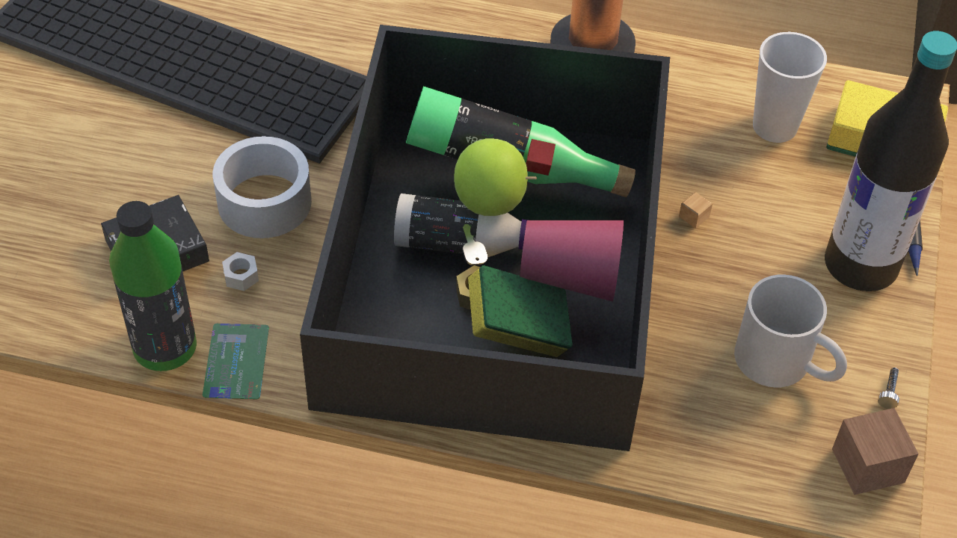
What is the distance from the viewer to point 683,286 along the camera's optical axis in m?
1.520

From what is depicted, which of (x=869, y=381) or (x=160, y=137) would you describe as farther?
(x=160, y=137)

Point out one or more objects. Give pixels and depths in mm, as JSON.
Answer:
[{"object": "sponge", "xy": [519, 311], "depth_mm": 1422}, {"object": "cup", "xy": [573, 255], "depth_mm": 1416}]

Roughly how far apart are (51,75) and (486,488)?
0.920m

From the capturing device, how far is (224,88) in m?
1.653

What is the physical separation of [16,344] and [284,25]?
0.504 meters

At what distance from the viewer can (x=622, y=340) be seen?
1.473 m

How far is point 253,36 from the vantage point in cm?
171.0

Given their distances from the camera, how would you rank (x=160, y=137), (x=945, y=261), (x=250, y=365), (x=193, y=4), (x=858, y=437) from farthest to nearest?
(x=945, y=261) → (x=193, y=4) → (x=160, y=137) → (x=250, y=365) → (x=858, y=437)

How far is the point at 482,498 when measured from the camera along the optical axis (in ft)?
7.349

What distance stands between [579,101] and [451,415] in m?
0.401

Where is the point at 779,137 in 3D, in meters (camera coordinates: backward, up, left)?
(-1.640, 0.141, -0.324)

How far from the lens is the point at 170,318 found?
4.547 ft

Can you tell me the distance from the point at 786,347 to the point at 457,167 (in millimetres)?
353

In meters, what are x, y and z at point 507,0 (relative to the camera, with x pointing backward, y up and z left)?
(-2.921, 0.516, -0.055)

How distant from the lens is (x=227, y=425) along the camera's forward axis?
2.308 metres

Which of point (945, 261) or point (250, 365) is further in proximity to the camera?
point (945, 261)

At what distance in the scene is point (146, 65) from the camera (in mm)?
1672
